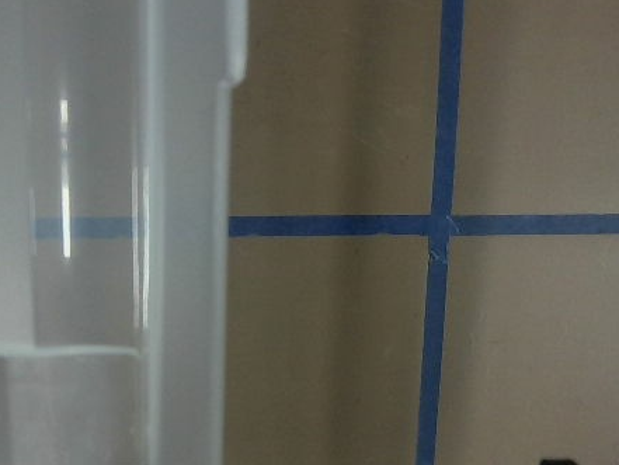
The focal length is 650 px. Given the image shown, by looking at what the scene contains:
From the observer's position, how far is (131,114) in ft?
0.953

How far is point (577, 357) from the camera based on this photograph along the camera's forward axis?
341 mm

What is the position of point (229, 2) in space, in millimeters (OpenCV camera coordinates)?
(-35, -100, 284)

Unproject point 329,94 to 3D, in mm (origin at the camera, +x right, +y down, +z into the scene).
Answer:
(9, -62, 298)

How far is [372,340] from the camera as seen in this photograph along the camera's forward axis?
32.7cm

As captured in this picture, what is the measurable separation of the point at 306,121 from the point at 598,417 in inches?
8.72

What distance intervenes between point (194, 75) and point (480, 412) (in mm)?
222

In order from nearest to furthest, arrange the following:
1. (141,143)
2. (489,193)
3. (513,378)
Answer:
(141,143) < (489,193) < (513,378)

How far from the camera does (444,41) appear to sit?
0.298m

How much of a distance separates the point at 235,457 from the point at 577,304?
0.191 meters

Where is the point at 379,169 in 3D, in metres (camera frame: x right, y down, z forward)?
(0.033, -0.030, 0.308)

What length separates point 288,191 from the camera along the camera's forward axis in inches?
12.05

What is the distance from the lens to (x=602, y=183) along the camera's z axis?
321 millimetres

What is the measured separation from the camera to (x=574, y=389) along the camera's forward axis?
0.345 metres

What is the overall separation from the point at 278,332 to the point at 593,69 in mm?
193

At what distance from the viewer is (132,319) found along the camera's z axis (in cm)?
31.1

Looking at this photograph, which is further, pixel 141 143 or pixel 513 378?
pixel 513 378

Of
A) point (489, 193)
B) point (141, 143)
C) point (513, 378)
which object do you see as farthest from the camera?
point (513, 378)

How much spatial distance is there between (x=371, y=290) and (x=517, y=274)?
0.240 feet

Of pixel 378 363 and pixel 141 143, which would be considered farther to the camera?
pixel 378 363

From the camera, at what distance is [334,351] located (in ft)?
1.072

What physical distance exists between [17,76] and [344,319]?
187 millimetres
